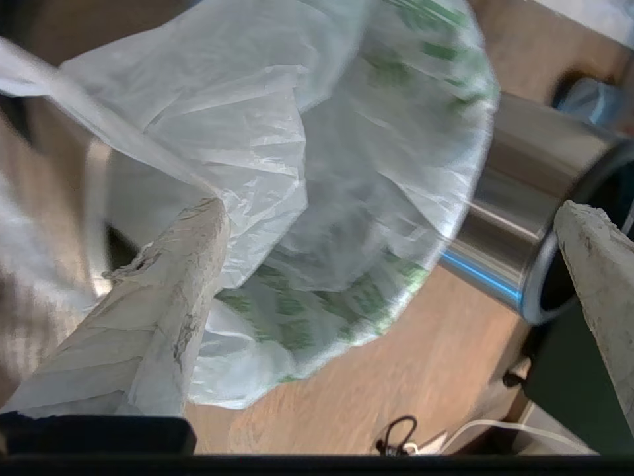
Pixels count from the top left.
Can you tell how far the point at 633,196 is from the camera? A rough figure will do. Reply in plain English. The depth of the point at 633,196 is 417mm.
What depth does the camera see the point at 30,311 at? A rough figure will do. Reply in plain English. Seen from the camera, the point at 30,311 lies at a depth of 461mm.
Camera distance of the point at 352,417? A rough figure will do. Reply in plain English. From the viewpoint of this photo, the point at 352,417 is 961mm away.
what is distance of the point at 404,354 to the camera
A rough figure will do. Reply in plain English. The estimated depth of the point at 404,354 from the camera is 965mm.
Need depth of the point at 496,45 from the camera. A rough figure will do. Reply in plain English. The point at 496,45 appears at a camera distance of 711mm.
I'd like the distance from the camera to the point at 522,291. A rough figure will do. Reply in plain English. The camera is separated from the point at 522,291 by 380mm.
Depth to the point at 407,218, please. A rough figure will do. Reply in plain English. The image puts the point at 407,218 at a depth of 256mm.
